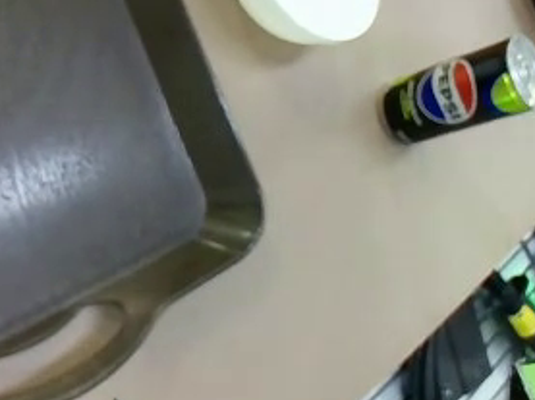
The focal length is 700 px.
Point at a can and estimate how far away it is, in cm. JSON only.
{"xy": [483, 85], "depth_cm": 43.8}
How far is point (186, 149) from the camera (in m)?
0.391
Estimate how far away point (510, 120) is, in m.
0.624
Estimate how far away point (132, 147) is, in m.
0.368
